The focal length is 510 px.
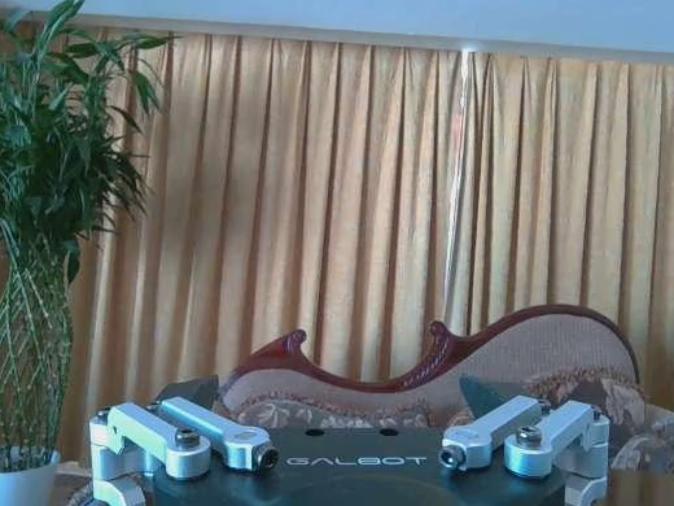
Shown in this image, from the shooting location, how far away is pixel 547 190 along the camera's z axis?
2.677 metres

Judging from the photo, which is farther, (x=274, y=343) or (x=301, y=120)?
(x=301, y=120)

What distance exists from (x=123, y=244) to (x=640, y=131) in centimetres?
273.1

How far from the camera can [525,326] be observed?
2.055m

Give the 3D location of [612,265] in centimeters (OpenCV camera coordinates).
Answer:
(139.8, 6.4, 264.4)

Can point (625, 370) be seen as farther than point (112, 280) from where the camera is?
No

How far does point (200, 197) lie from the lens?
2602mm

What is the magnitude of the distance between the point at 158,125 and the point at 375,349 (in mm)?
1600

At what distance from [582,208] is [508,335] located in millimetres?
1016

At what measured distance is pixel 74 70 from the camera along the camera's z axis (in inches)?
79.20

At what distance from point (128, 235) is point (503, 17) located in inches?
79.59

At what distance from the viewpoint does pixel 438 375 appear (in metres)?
2.032

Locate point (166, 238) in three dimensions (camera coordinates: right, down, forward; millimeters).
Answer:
(-874, -76, 2581)

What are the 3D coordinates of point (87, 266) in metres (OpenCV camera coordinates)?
(-1.272, 0.070, 2.537)

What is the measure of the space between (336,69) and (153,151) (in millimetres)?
1035

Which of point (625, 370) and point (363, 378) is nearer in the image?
point (625, 370)

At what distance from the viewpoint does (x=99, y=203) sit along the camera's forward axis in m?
2.091

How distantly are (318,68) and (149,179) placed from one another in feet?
3.427

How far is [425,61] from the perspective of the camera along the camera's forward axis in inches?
105.48

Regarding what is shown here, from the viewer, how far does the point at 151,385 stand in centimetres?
249.1

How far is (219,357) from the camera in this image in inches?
101.13
